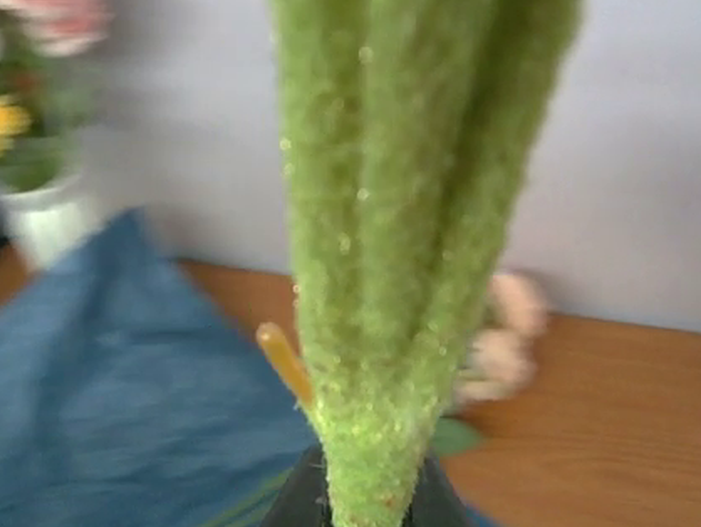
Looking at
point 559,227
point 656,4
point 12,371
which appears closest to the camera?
point 656,4

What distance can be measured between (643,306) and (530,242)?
0.142m

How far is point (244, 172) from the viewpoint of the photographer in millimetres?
748

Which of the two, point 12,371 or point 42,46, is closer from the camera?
point 42,46

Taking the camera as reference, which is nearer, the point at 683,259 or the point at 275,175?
the point at 683,259

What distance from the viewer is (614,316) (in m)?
0.720

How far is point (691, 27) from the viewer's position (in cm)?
50.1

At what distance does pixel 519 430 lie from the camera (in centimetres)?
62.8

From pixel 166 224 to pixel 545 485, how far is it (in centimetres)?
55.0

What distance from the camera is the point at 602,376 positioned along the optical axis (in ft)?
2.174

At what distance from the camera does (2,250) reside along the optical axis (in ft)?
3.046

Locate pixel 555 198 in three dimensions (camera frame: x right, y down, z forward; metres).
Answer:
(0.203, -0.064, 0.643)

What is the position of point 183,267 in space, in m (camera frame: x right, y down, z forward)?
(-0.217, 0.005, 0.859)

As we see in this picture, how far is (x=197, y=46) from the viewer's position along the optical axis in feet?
2.147

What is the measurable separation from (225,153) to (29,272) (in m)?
0.341

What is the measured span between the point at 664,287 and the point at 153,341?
0.527 metres

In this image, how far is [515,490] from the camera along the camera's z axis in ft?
1.913

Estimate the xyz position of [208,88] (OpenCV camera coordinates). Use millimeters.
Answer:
(-149, -184, 685)

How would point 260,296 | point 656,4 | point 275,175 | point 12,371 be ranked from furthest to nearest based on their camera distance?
point 260,296 → point 275,175 → point 12,371 → point 656,4

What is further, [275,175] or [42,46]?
[275,175]

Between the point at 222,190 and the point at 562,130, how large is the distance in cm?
39.4

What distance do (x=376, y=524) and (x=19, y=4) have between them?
0.550 meters

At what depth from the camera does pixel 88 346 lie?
2.090 feet
